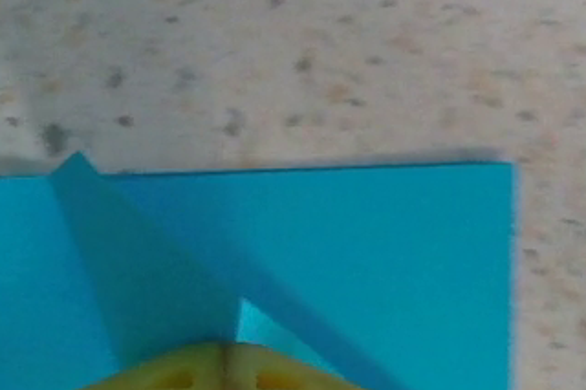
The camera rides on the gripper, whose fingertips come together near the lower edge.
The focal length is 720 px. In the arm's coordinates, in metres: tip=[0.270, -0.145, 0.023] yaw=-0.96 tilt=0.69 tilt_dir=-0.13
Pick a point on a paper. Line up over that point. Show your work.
Paper: at (379, 255)
Going straight down, the gripper lands at: (180, 357)
Gap right in the picture ≈ 0.036 m
Gap up in the picture ≈ 0.013 m
Picture right, in the arm's axes = (cos(yaw), sin(yaw)) = (cos(-0.96), sin(-0.96)) = (0.574, -0.819)
Picture up, in the arm's axes = (-sin(yaw), cos(yaw)) = (0.819, 0.574)
Move = gap right × picture right + gap up × picture up = 0.036 × (0.574, -0.819) + 0.013 × (0.819, 0.574) = (0.031, -0.022) m
New position = tip + move = (0.270, -0.145) + (0.031, -0.022) = (0.301, -0.167) m
Distance to move = √(0.031² + (-0.022)²) = 0.038 m
Lined up before the move (within 0.02 m)? 0.038 ≥ 0.02, so no
